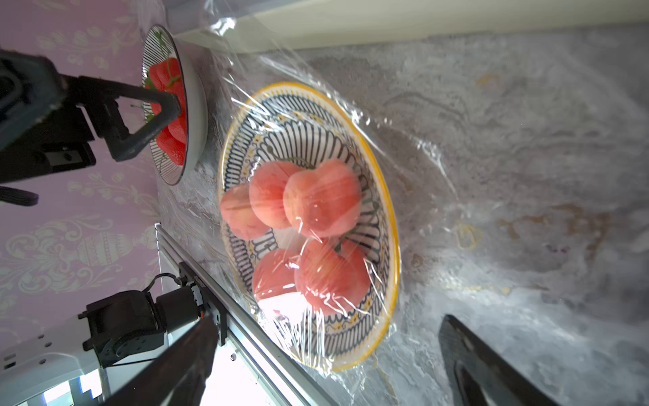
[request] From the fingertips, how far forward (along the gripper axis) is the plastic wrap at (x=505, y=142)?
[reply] 4.9cm.
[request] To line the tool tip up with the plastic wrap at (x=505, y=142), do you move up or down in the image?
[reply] Up.
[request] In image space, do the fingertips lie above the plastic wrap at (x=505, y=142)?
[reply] No.
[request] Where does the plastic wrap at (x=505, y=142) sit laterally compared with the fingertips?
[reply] 8.7cm right.
